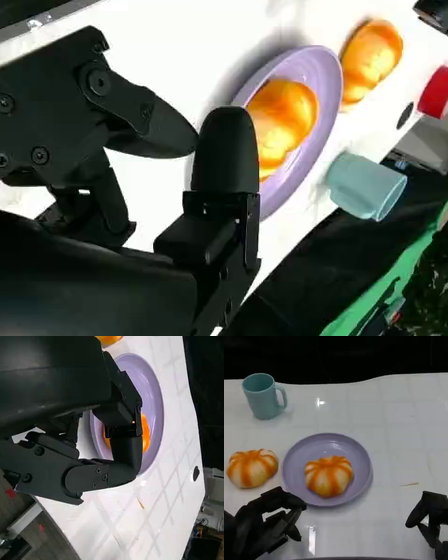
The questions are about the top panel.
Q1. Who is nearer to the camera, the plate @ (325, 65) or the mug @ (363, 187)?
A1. The plate

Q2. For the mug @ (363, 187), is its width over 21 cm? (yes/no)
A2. No

